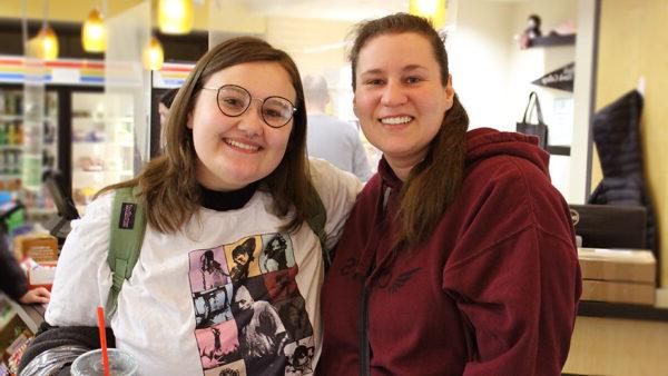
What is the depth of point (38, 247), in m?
2.166
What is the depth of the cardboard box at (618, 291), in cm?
210.5
